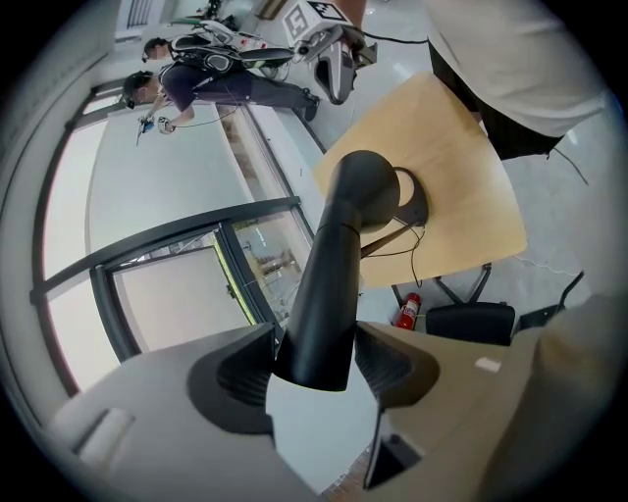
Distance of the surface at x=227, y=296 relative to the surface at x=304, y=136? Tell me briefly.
Around 152.8 centimeters.
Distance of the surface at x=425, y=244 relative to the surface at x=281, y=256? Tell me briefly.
Around 103.5 centimeters.
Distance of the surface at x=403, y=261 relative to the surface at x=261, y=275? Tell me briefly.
Around 95.4 centimeters.
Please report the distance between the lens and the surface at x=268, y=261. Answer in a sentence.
I'd estimate 114.2 centimeters.
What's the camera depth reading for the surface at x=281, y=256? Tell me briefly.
Roughly 122.9 centimeters from the viewpoint.
